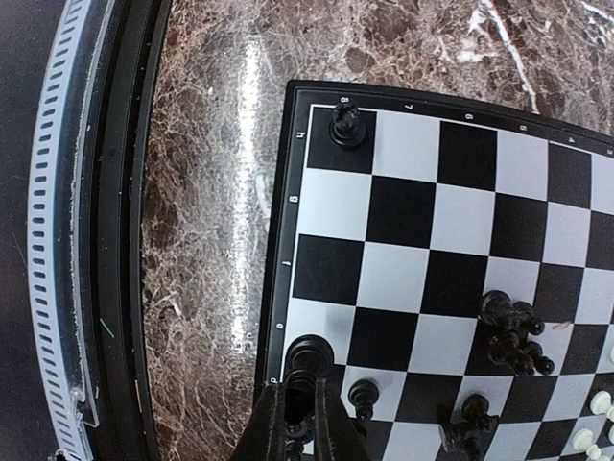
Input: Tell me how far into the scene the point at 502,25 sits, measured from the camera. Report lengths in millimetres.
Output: 149
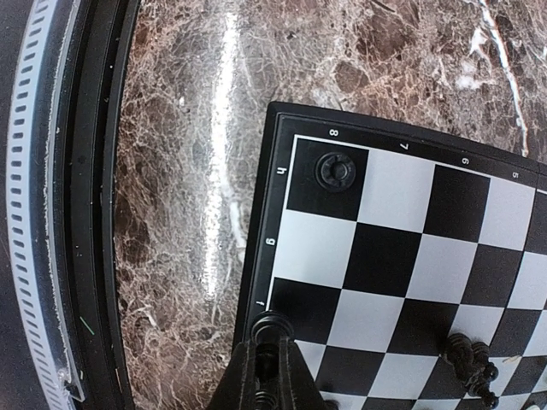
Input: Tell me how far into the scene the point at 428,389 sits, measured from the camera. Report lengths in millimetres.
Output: 125
